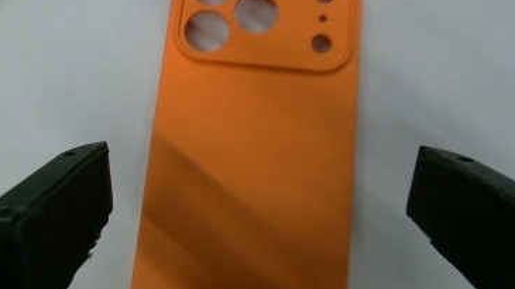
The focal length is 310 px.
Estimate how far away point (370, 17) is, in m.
0.128
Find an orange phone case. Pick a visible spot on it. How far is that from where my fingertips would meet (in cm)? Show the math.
Where the fingertips would meet: at (252, 147), depth ≈ 11.2 cm
Orange phone case: at (254, 136), depth ≈ 11.2 cm
Forward = object depth − fingertip depth = 11.2 − 11.2 = 0.0 cm
Right of the fingertips ≈ 0.1 cm
Down from the fingertips ≈ -0.4 cm
Distance = √(forward² + right² + down²) = √(0.0² + 0.1² + (-0.4)²) = 0.4 cm
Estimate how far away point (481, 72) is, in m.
0.122
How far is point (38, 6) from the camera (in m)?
0.133
